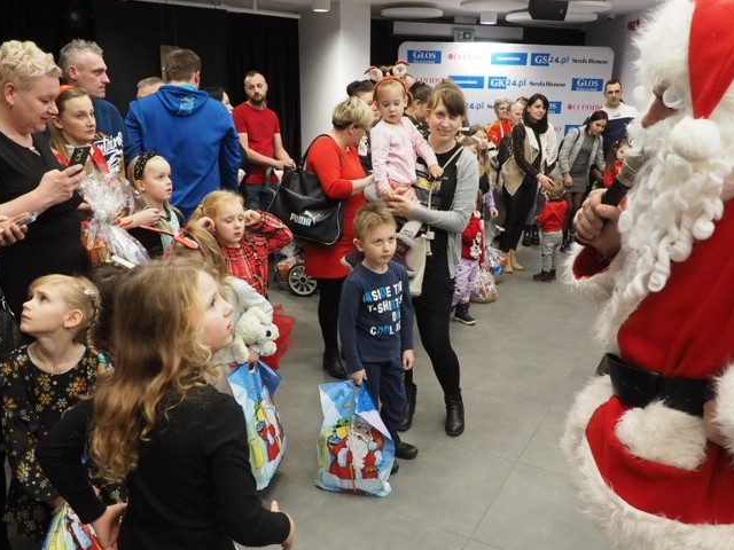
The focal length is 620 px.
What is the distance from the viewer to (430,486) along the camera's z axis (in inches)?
104

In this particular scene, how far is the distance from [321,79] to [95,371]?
783cm

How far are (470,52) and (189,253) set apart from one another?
30.2 ft

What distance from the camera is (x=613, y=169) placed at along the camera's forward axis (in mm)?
5144

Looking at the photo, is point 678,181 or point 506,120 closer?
point 678,181

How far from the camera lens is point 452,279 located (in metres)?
2.89

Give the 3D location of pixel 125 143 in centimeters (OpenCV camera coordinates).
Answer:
(-133, -72, 349)

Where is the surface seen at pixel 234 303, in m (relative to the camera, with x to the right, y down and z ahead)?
(-0.52, 0.11, 2.43)

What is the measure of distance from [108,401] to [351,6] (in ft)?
27.3

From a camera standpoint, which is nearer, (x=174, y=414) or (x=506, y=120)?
(x=174, y=414)

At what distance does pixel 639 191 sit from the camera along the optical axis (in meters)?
1.20

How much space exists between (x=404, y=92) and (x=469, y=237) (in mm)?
1240

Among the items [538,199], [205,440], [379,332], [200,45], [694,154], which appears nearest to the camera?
[694,154]

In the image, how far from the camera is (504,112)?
693 centimetres

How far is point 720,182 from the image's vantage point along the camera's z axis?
3.33 feet

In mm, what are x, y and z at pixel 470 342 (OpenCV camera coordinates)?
(716, 464, 4232)

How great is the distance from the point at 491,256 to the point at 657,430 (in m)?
4.60

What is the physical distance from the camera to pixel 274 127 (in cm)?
606

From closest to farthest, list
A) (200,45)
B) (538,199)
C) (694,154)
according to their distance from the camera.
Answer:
(694,154)
(538,199)
(200,45)

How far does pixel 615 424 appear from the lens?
3.87 ft

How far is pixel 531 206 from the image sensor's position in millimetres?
5644

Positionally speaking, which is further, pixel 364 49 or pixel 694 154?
pixel 364 49

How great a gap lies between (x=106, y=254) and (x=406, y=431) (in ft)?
5.32
